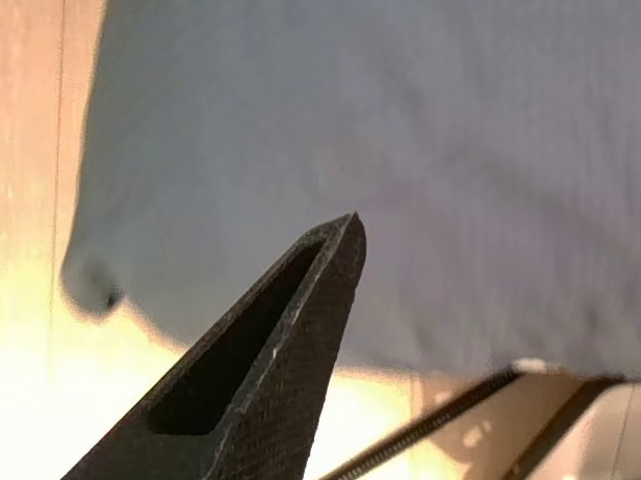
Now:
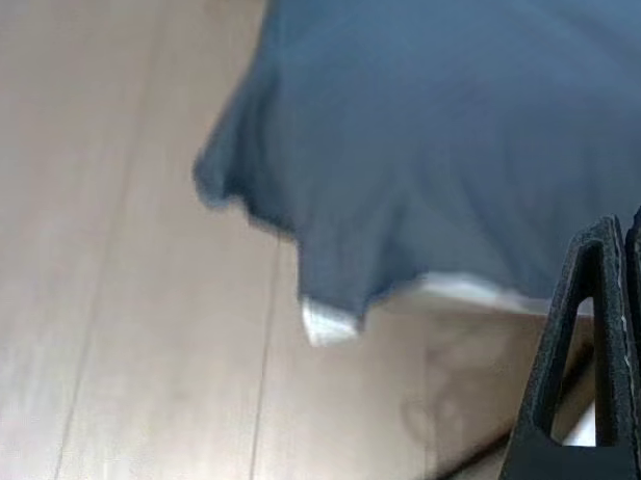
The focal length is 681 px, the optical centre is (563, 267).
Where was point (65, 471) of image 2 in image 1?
[52, 416]
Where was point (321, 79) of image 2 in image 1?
[163, 274]
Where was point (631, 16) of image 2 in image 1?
[593, 174]
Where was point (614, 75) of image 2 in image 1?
[566, 255]
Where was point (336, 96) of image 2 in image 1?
[188, 292]
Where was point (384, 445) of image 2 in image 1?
[367, 389]
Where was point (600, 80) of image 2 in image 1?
[547, 262]
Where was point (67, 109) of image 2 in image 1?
out of view
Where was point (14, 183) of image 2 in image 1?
out of view
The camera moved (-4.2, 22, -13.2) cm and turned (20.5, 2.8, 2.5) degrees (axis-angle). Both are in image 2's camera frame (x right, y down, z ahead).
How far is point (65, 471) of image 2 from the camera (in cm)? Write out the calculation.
In image 1: (52, 416)
Lens distortion: too large to triangulate
Depth by eye ≈ 76.4 cm
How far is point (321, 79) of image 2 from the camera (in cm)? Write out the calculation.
In image 1: (163, 274)
Lens distortion: small
Without the rotation = (163, 274) rotated by (-20.5, -2.8, -2.5) degrees = (89, 555)
Shift in y = 555 − 79 = 476 px
Pixels from centre = 555 − 267 = 288 px
Depth = (focal length × move down − pixels from centre × move ahead) ÷ shift = (681 × 22 − 288 × (-13.2)) ÷ 476 = (14982 − (-3801.6)) ÷ 476 = 18783.6 ÷ 476 = 39.5 cm
